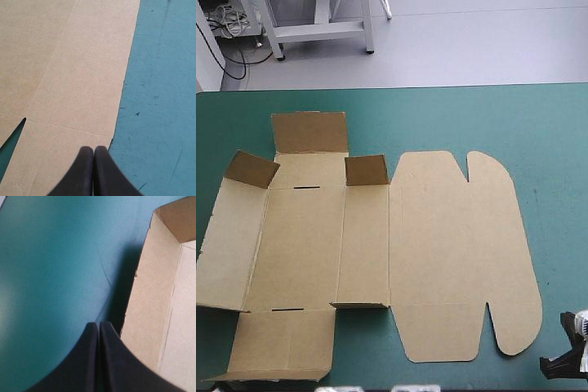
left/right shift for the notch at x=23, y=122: 8 cm to the left.
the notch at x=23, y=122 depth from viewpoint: 26 cm.
